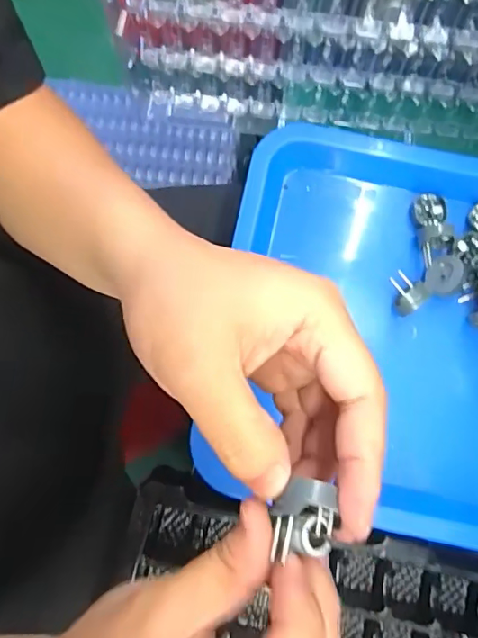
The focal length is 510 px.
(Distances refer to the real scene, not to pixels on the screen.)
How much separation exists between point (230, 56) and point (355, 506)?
0.294 m

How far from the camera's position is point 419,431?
37.9 centimetres

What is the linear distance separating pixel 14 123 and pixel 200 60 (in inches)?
5.22

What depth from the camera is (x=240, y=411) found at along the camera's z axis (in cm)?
18.9

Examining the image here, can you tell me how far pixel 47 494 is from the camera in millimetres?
331

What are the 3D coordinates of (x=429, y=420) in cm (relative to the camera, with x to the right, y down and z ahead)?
(14.5, 7.4, 37.9)

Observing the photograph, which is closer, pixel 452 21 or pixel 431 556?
pixel 452 21

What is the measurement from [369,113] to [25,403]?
31.1 centimetres

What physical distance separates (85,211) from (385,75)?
0.221 metres

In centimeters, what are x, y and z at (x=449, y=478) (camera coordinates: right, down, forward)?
(15.5, 11.3, 36.8)

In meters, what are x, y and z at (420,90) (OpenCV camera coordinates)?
(0.127, -0.159, 0.334)

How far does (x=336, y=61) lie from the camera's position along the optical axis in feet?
1.089

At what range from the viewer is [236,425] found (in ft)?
0.618

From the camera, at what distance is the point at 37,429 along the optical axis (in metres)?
0.332

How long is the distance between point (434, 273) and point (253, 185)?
151mm

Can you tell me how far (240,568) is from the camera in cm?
18.7

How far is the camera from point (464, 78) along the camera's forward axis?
0.325 meters

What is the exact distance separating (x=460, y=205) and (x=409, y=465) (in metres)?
0.200

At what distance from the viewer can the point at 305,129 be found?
1.197ft
